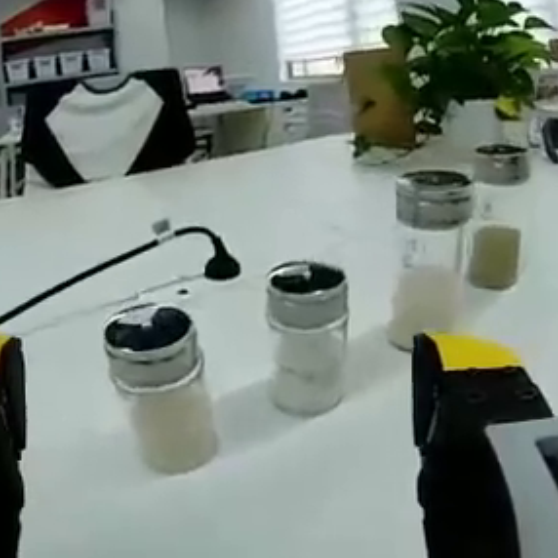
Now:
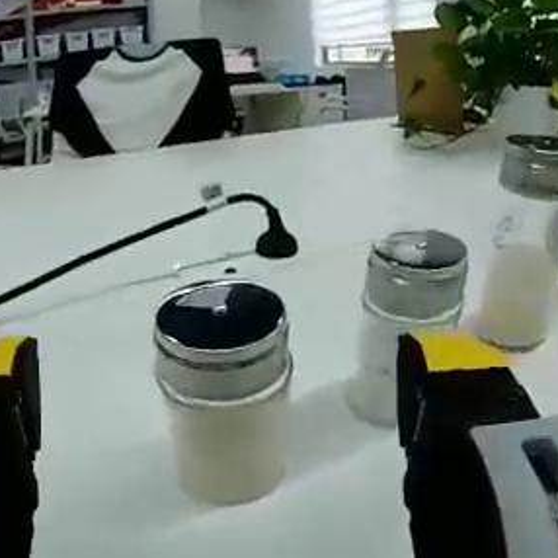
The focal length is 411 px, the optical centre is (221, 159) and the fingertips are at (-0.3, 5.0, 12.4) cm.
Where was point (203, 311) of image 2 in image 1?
[136, 326]
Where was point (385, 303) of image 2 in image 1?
[282, 319]
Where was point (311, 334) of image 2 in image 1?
[245, 343]
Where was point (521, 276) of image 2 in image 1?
[421, 291]
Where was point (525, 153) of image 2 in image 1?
[414, 192]
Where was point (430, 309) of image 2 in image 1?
[316, 322]
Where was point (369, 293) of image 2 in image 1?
[270, 312]
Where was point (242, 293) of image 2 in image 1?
[164, 314]
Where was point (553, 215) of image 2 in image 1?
[455, 237]
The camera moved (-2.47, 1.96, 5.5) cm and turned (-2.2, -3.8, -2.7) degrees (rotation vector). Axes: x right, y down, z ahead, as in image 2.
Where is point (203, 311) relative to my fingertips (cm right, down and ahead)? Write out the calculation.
Match in image 1: (136, 326)
Lens distortion: too large to triangulate
Estimated depth ≈ 12.4 cm
Right of the camera ≈ -0.6 cm
Down from the camera ≈ 4.8 cm
From the fingertips = (right, down, depth) - fingertips = (-0.6, 4.8, 12.4) - (-0.3, 5.0, 12.4) = (-0.3, -0.2, 0.0) cm
Would the fingertips close on that exact spot? yes
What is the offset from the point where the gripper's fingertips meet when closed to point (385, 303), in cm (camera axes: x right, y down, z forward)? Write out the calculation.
Match in image 1: (282, 319)
Lens distortion: too large to triangulate
Estimated depth ≈ 14.6 cm
Right of the camera ≈ 6.5 cm
Down from the camera ≈ 5.7 cm
From the fingertips = (right, down, depth) - fingertips = (6.5, 5.7, 14.6) - (-0.3, 5.0, 12.4) = (6.8, 0.7, 2.2) cm
Would the fingertips close on that exact spot? no
